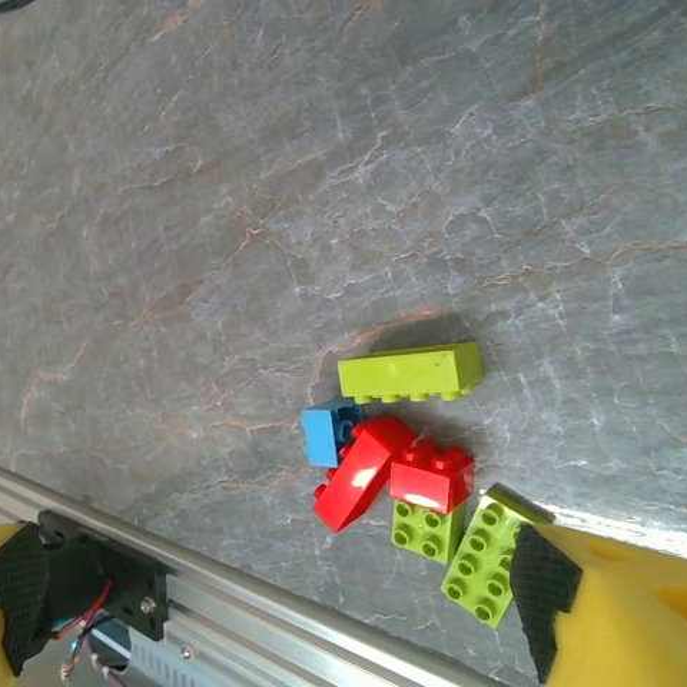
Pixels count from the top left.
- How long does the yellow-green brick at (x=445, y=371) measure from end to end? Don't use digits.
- seven centimetres
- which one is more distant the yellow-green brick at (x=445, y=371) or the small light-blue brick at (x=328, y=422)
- the small light-blue brick
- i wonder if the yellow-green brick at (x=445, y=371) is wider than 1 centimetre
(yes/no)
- yes
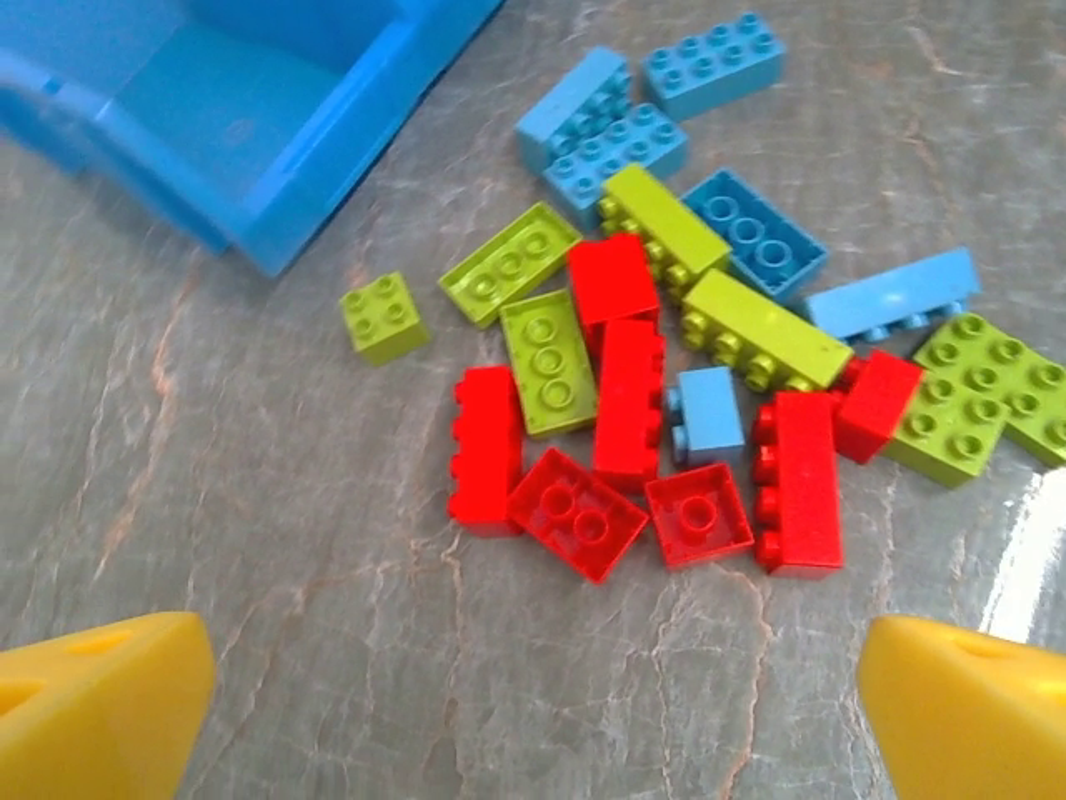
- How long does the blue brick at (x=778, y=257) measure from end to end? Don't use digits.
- seven centimetres
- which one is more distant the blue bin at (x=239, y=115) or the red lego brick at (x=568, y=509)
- the blue bin
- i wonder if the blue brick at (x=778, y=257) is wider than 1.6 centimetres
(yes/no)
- yes
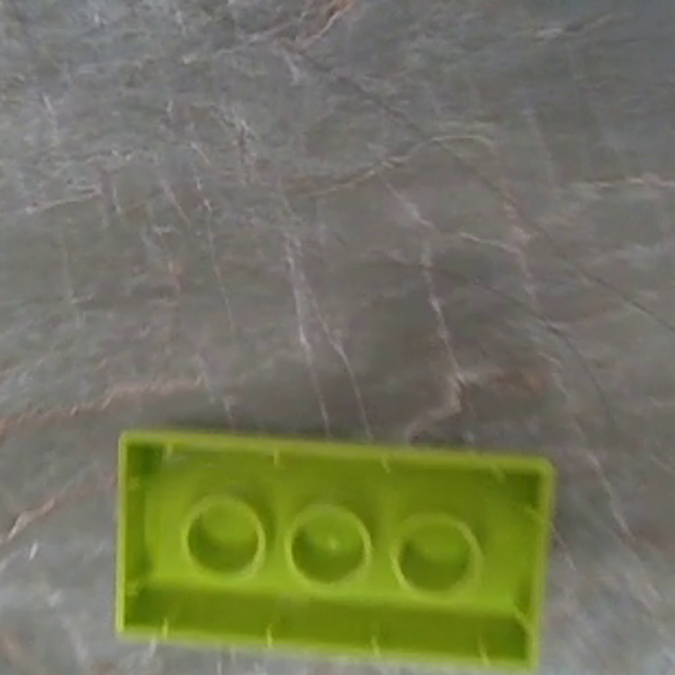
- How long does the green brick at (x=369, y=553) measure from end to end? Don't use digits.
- six centimetres
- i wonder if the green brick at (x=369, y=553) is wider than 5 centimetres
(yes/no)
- no
